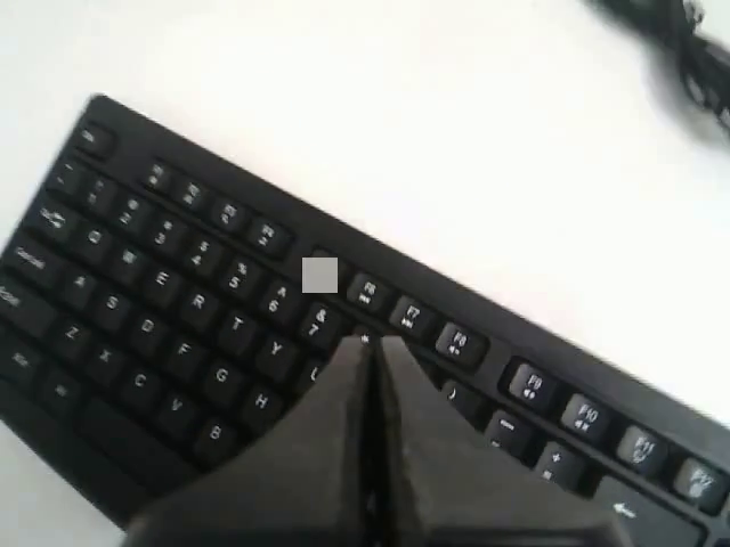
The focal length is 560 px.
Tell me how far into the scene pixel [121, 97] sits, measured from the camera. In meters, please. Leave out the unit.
0.273
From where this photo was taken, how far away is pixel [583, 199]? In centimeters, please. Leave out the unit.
22.7
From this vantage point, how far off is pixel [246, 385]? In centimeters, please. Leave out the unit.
21.9
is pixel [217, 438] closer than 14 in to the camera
yes
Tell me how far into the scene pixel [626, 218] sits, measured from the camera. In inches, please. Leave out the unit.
8.8
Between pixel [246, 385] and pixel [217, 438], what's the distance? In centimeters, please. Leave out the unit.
2.3
